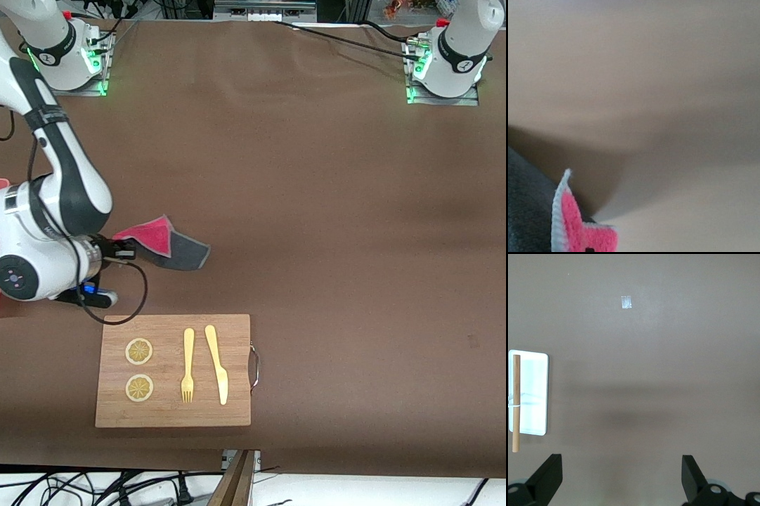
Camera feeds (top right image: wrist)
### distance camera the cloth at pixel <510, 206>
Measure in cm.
17.1 cm

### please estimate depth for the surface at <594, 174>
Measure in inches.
9.8 in

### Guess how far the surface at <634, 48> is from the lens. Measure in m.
0.199 m

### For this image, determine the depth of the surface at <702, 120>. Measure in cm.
22.7 cm

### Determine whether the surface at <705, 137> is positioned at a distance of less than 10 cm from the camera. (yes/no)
no

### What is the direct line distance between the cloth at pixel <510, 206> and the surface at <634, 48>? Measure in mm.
118 mm

